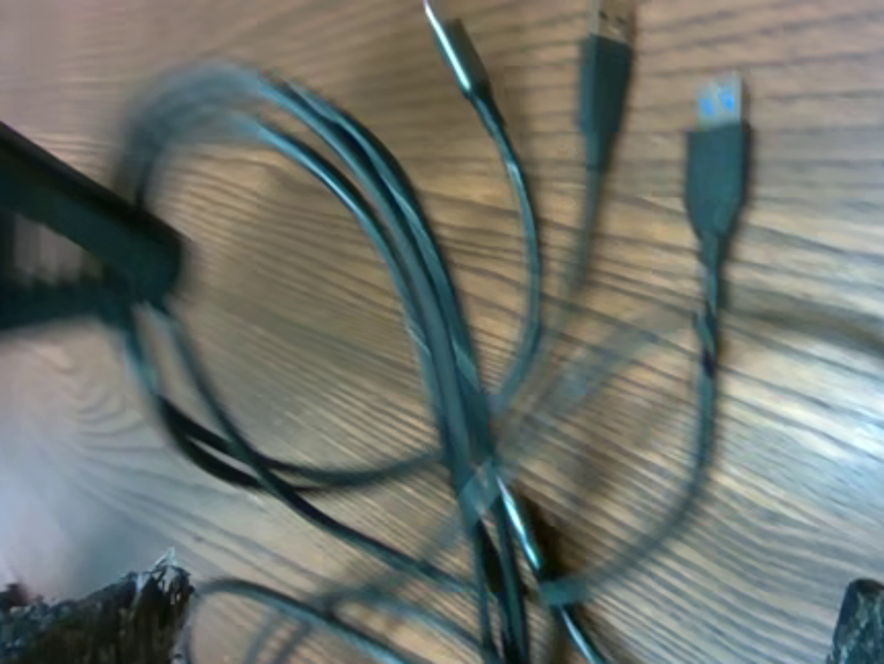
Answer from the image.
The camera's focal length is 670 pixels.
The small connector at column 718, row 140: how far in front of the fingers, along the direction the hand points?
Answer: Looks like 11.6 centimeters.
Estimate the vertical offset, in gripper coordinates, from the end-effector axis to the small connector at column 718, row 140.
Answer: The gripper should go 5.2 centimeters up.
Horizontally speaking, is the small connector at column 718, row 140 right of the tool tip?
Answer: yes
